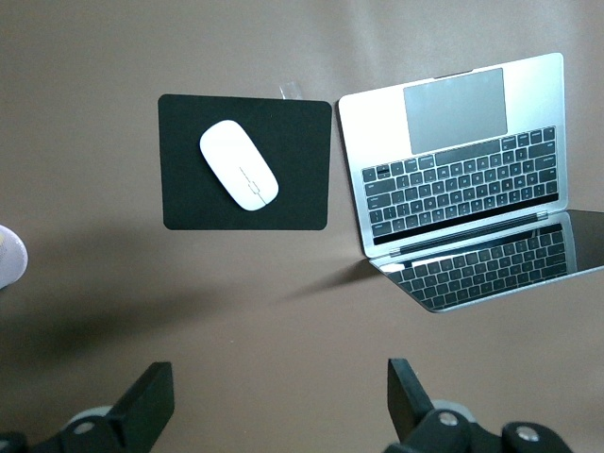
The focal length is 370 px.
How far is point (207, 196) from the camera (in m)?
0.455
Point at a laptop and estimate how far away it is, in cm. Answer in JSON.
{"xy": [456, 156], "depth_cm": 47.6}
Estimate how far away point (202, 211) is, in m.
0.458
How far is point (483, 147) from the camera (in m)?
0.479
